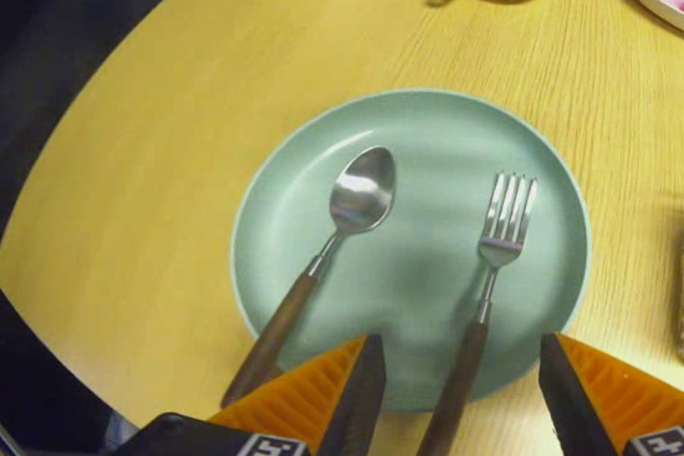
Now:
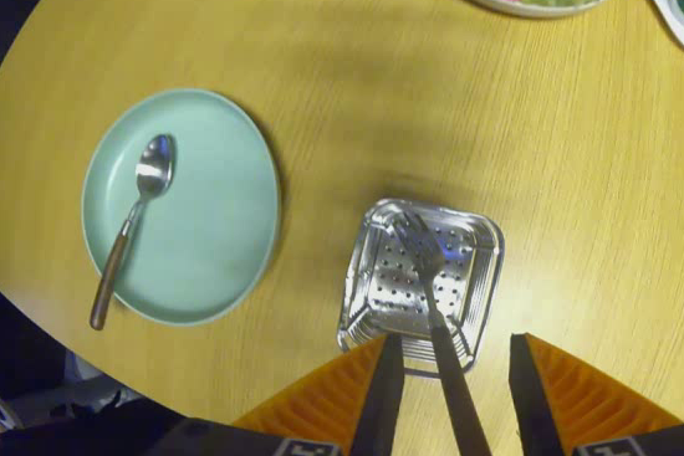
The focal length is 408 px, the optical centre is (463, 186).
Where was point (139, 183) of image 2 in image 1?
[339, 206]
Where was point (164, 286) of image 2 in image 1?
hidden
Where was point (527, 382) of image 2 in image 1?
on the gripper
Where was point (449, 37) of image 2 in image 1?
[683, 66]
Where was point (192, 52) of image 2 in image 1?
[394, 64]
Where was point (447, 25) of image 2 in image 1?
[675, 55]
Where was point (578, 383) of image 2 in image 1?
on the gripper
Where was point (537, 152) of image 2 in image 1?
out of view
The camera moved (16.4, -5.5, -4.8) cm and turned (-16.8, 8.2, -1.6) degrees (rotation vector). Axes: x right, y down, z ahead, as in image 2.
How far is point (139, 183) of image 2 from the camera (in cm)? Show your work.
In image 1: (339, 206)
Lens distortion: too large to triangulate
Depth ≈ 26.9 cm
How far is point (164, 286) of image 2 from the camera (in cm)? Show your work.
In image 1: hidden, so can't triangulate
Depth ≈ 26.4 cm
